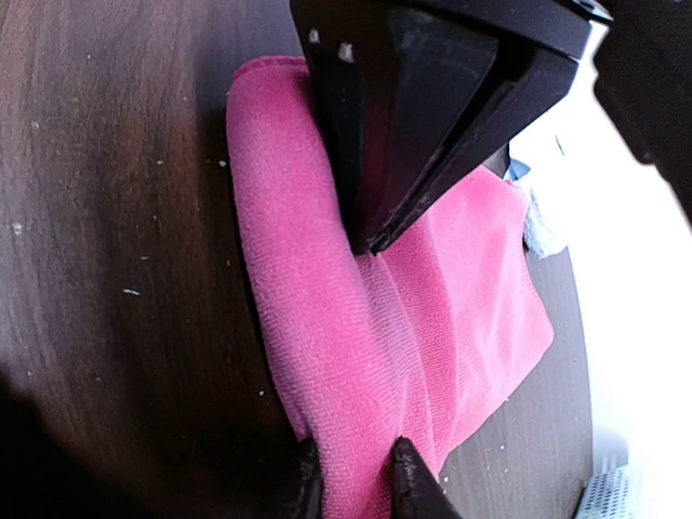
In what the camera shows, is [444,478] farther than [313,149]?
Yes

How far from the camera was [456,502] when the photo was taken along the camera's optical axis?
0.535ft

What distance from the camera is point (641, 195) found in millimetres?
448

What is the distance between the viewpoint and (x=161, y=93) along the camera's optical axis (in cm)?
9.6

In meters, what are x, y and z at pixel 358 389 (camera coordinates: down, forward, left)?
(0.032, 0.084, -0.002)

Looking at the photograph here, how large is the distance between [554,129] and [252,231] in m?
0.48

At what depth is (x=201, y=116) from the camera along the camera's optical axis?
0.348 feet

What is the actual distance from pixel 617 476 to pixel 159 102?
67.8cm

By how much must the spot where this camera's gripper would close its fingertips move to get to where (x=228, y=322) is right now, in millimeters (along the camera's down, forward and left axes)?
(-36, 8, 37)

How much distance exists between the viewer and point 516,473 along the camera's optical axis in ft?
0.74

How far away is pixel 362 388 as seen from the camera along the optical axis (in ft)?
0.28

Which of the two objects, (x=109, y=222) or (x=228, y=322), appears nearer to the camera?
(x=109, y=222)

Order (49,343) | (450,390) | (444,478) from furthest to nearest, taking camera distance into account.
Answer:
(444,478)
(450,390)
(49,343)

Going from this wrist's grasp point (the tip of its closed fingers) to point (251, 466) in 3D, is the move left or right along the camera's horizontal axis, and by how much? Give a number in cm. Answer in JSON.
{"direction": "left", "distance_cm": 3.1}

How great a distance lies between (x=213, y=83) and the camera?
11.1 centimetres

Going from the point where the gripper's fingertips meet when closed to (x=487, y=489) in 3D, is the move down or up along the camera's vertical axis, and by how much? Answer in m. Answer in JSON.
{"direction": "down", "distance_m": 0.092}

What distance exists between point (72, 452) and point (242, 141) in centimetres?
9.2

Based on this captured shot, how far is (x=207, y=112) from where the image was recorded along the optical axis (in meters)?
0.11

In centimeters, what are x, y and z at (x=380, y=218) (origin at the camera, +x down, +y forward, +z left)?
(-1.0, 9.6, -0.7)

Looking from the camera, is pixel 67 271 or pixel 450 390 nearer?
pixel 67 271

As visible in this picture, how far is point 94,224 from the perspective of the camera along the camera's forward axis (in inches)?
3.02

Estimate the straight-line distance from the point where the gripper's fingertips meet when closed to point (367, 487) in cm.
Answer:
1.5

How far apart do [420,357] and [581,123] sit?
58.4 cm

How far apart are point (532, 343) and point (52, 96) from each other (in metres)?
0.29

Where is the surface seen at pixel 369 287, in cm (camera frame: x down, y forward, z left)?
(0.9, 11.1, -0.5)

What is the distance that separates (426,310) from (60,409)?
0.12 m

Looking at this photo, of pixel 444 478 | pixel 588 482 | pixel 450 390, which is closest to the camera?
pixel 450 390
